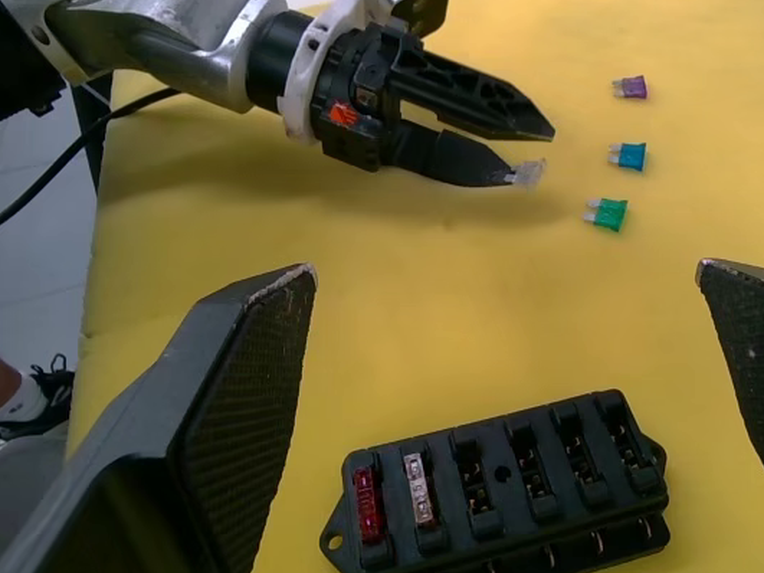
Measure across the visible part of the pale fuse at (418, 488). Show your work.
True size ≈ 2.0 cm
Opposite edges: (412, 453), (426, 525)
Size in pixels = √((426 - 412)² + (525 - 453)²) = 73 px
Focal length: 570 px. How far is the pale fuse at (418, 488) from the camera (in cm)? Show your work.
Depth = focal length × true size / size in pixels = 570 × 2.0 / 73 = 15.6 cm
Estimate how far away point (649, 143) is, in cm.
30.4
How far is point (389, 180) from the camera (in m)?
0.288
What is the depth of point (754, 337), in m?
0.088
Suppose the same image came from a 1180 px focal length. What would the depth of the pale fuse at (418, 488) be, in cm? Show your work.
Depth = focal length × true size / size in pixels = 1180 × 2.0 / 73 = 32.3 cm
